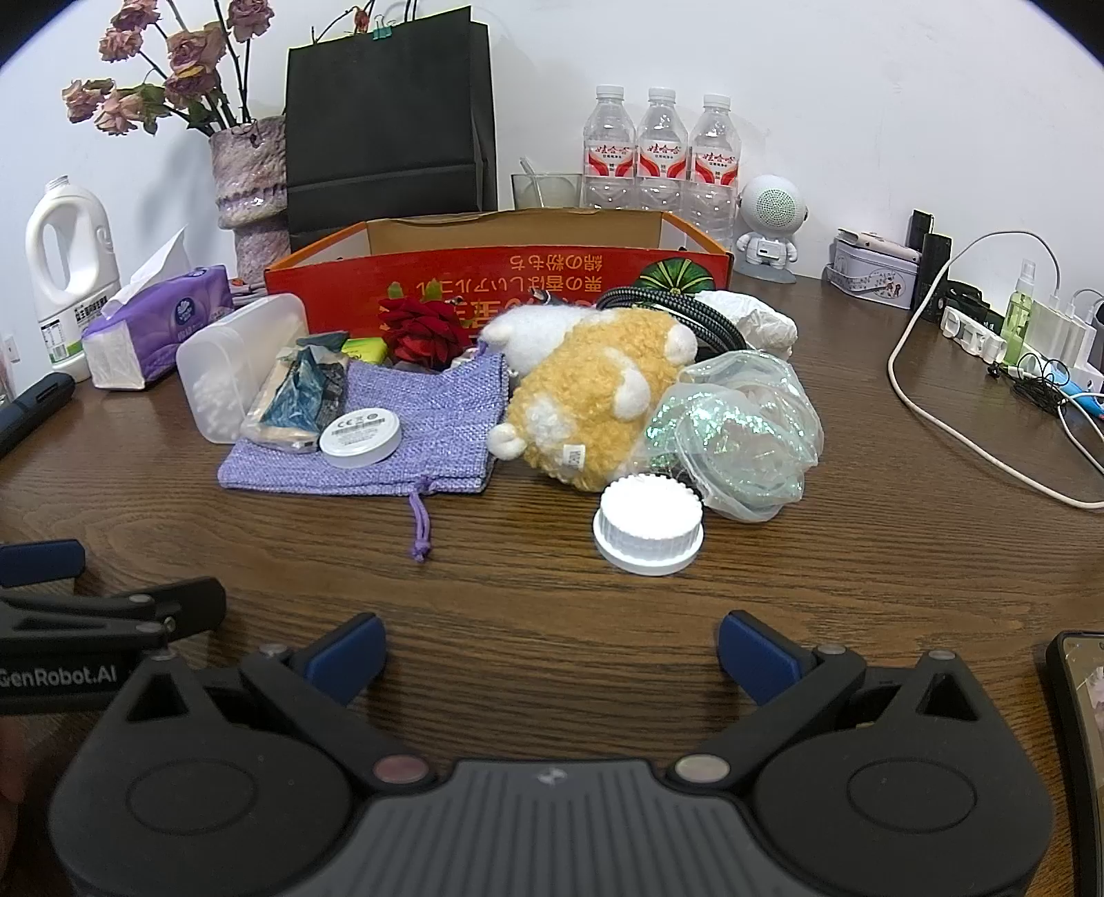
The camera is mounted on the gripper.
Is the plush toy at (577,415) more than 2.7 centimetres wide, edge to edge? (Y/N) Y
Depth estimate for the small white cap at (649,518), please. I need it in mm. Approx. 176 millimetres
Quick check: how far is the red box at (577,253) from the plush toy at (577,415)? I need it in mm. Approx. 165 millimetres
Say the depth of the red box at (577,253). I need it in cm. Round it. Approx. 29 centimetres
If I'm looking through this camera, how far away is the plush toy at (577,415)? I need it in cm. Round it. Approx. 18 centimetres
